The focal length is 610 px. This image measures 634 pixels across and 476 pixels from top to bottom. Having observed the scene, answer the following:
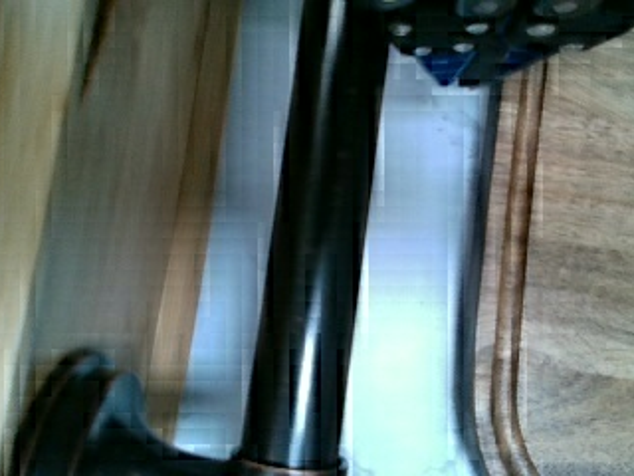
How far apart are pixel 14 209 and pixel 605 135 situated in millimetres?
188

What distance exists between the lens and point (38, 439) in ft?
0.35

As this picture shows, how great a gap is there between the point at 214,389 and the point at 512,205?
0.385ft

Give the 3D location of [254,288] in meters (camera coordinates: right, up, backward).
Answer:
(-0.021, -0.017, -0.208)

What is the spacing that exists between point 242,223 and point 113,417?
103 mm

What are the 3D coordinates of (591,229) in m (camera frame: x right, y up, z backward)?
(0.094, 0.003, -0.206)

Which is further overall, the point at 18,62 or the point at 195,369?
the point at 195,369

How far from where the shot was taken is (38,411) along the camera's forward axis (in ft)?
0.36

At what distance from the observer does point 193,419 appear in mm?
201

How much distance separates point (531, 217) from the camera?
20.6cm

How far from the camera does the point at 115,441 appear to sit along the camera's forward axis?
4.43 inches

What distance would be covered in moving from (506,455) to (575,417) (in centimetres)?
2.7

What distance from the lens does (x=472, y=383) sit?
0.20 m

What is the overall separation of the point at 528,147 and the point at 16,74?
0.16 metres

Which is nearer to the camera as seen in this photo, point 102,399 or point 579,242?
point 102,399

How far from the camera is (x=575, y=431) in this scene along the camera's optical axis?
195 mm

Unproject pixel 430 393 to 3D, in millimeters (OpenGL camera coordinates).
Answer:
(38, -51, -201)

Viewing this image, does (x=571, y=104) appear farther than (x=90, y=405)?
Yes

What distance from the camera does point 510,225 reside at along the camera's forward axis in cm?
20.6

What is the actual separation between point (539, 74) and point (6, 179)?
0.584 feet

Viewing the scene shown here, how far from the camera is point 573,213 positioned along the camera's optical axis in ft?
0.68
